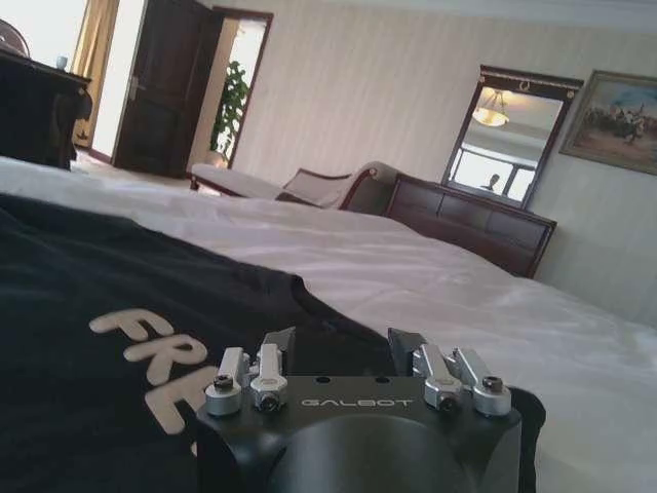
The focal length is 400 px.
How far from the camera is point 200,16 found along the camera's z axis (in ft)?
14.807

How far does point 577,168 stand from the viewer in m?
2.935

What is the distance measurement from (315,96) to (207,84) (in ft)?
5.495

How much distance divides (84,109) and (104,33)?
164.0cm

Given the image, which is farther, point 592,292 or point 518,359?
point 592,292

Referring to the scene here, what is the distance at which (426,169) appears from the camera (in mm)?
3490

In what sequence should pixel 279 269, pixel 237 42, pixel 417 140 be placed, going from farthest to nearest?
1. pixel 237 42
2. pixel 417 140
3. pixel 279 269

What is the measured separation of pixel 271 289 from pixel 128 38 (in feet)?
15.680

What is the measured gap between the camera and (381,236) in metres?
1.121

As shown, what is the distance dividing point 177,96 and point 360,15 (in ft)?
7.412

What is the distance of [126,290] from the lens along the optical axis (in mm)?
323

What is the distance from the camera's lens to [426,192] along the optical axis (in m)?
3.009

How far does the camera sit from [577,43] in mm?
2911

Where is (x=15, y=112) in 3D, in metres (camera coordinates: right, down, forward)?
(-1.925, -0.861, 2.493)

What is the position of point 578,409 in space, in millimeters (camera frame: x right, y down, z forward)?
(259, 162, 405)

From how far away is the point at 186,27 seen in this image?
4.424 metres

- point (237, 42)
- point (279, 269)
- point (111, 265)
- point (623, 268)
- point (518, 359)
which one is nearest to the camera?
point (111, 265)

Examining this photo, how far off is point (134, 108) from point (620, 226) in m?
4.611

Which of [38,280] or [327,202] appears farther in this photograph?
[327,202]

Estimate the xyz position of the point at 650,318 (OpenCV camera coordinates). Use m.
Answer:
(2.251, 0.476, 2.740)

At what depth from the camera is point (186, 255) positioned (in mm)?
461

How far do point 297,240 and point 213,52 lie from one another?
15.995 ft

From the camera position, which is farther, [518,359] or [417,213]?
[417,213]
